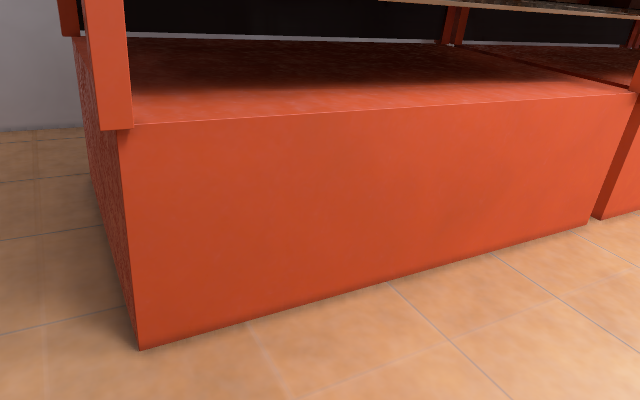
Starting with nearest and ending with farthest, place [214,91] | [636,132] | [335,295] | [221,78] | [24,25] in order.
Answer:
1. [214,91]
2. [221,78]
3. [335,295]
4. [636,132]
5. [24,25]

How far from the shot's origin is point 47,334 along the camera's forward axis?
116.6 centimetres

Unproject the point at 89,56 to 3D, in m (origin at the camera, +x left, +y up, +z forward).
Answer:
(0.405, 0.252, 0.813)

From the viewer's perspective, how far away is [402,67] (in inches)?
69.72

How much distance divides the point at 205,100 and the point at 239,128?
151 mm

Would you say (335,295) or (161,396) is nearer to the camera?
(161,396)

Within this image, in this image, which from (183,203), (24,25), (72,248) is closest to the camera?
(183,203)

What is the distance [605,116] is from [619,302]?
680 millimetres

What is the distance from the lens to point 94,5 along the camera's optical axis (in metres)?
0.762

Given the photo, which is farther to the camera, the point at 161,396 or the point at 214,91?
the point at 214,91

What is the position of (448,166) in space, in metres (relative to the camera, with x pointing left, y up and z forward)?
(-0.391, 0.102, 1.408)

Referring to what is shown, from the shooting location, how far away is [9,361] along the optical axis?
1080mm

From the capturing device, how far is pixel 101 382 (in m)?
1.052

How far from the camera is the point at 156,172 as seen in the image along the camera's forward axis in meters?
0.967

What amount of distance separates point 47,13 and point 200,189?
182.0cm

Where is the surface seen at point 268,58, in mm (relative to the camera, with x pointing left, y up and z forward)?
(187, 513, 1678)

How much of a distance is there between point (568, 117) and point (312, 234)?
1.021 metres

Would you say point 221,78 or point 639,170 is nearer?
point 221,78

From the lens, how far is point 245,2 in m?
1.971

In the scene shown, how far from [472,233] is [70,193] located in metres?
1.547

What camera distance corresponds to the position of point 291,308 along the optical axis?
4.395ft

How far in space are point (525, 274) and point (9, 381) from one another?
1.533 m

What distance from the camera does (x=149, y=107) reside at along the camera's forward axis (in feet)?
3.313
